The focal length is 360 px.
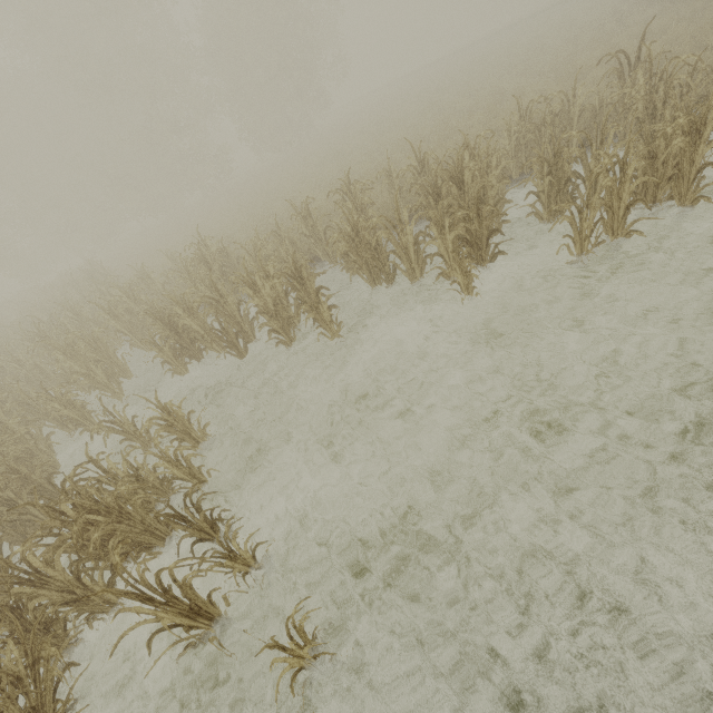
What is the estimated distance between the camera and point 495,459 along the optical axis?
4.35m

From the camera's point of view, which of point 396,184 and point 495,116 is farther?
point 495,116

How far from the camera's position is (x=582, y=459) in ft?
12.9

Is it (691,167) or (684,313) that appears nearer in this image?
(684,313)

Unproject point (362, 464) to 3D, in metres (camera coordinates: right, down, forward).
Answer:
(0.09, 1.51, 5.02)

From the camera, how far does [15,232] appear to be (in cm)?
3130

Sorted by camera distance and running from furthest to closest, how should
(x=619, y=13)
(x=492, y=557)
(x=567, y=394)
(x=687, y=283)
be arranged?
(x=619, y=13)
(x=687, y=283)
(x=567, y=394)
(x=492, y=557)

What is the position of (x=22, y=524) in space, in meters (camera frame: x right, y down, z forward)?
(-5.30, 2.66, 5.66)

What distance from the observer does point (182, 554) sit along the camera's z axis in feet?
16.2

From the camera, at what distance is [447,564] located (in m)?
3.72

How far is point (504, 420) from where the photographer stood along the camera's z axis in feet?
15.3

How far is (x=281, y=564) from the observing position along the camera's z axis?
4.45m

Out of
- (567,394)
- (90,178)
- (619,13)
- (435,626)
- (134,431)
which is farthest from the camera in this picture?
(90,178)

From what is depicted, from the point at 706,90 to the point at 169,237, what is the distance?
26.8m

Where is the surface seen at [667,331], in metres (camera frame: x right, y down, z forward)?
(4.06, -0.33, 4.65)

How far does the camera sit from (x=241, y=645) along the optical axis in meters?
3.96

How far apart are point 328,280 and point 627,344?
658 cm

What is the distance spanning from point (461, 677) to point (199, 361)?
25.7 ft

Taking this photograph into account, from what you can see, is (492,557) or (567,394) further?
(567,394)

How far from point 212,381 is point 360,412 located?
4.06 m

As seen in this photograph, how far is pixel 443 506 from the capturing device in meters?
4.18

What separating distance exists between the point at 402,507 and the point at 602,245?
561 centimetres
